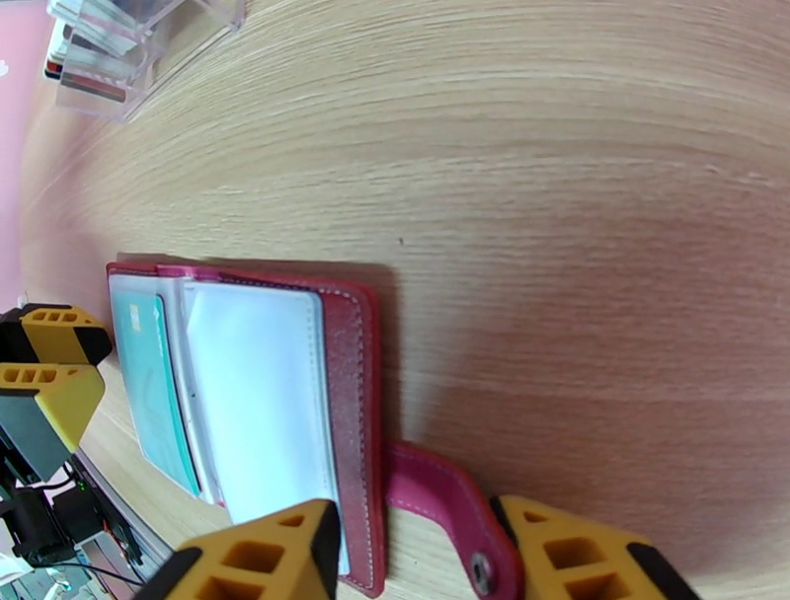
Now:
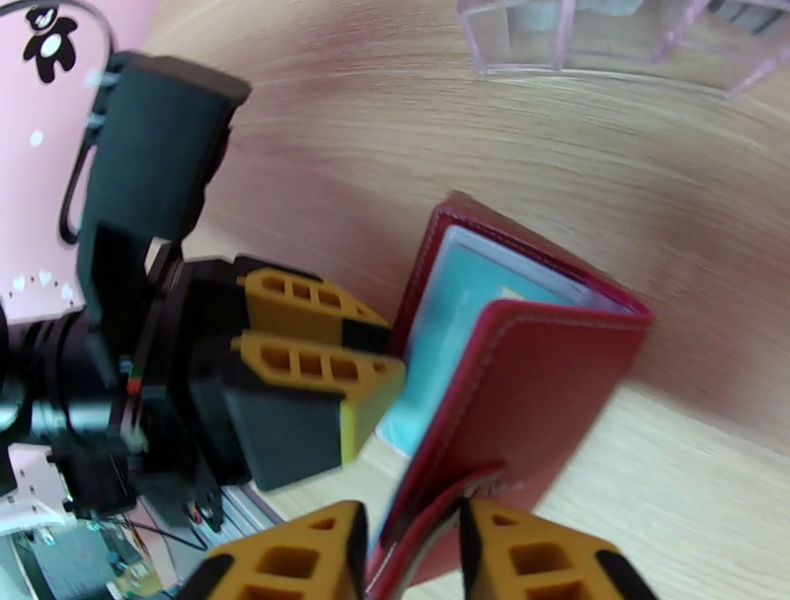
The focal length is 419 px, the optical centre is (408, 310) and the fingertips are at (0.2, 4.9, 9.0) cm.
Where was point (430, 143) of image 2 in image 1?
[113, 186]
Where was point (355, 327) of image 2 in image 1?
[82, 331]
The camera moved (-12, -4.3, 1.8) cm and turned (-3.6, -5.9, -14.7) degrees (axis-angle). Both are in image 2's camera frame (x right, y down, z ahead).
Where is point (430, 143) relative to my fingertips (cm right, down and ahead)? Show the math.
Match in image 1: (113, 186)
Lens distortion: too large to triangulate
Estimated depth ≈ 15.1 cm
Right of the camera ≈ 0.8 cm
Down from the camera ≈ -6.4 cm
Offset = (right, down, depth) - fingertips = (0.8, -6.4, 15.1) - (0.2, 4.9, 9.0) = (0.6, -11.3, 6.1) cm
Between the fingers? no
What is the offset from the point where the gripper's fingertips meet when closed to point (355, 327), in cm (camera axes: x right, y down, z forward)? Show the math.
Match in image 1: (82, 331)
Lens distortion: too large to triangulate
Estimated depth ≈ 16.5 cm
Right of the camera = (x - centre x) · depth / focal length = (355 - 408) · 16.5 / 419 = -2.1 cm
Down from the camera = (y - centre y) · depth / focal length = (327 - 310) · 16.5 / 419 = 0.7 cm
Offset = (right, down, depth) - fingertips = (-2.1, 0.7, 16.5) - (0.2, 4.9, 9.0) = (-2.3, -4.2, 7.5) cm
Between the fingers? no
